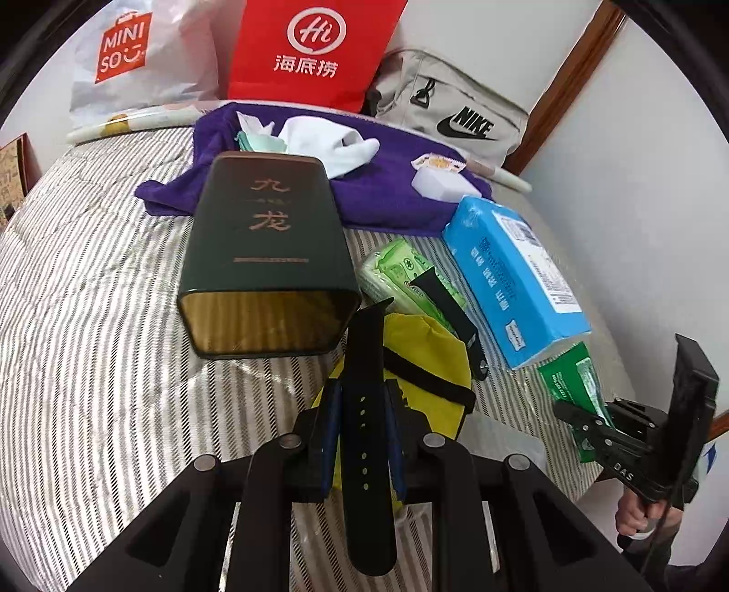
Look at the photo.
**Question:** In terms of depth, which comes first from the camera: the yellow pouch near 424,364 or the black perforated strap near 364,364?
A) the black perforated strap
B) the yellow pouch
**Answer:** A

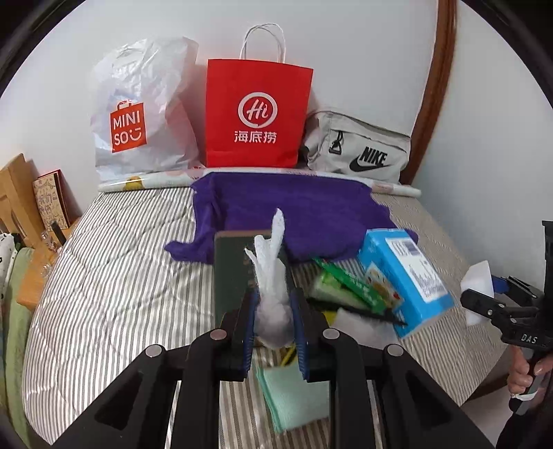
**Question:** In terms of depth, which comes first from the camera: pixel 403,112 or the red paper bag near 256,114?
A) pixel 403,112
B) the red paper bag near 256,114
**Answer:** B

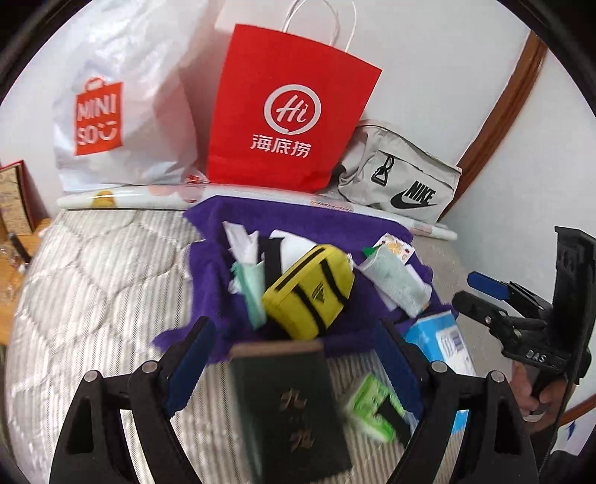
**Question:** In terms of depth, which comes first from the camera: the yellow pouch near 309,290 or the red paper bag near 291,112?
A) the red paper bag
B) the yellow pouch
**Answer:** B

